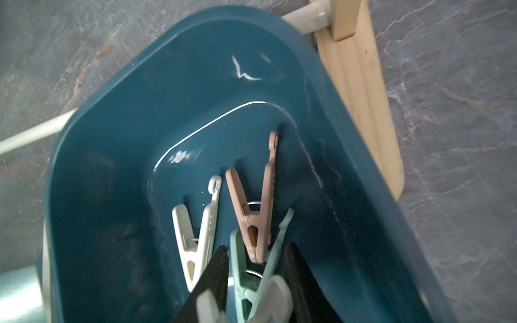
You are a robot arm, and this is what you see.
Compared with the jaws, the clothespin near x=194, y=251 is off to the left.
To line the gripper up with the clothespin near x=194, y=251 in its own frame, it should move 1.9 inches left and 1.1 inches down.
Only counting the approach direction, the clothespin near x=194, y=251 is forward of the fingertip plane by 1.0 inches.
